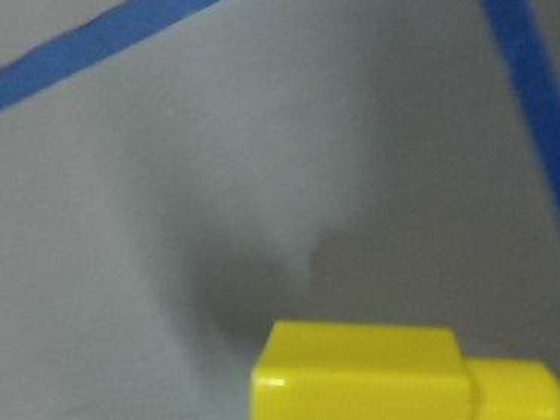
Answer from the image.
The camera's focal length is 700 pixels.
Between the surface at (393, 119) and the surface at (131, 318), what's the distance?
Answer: The distance is about 8.7cm.
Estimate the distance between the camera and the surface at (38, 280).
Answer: Around 19.4cm.
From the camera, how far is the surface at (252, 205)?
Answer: Depth: 18.1cm.
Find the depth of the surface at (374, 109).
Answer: Approximately 17.2cm.
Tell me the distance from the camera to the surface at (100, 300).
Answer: Somewhere near 19.1cm.
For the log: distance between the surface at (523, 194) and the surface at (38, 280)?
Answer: Approximately 12.9cm.
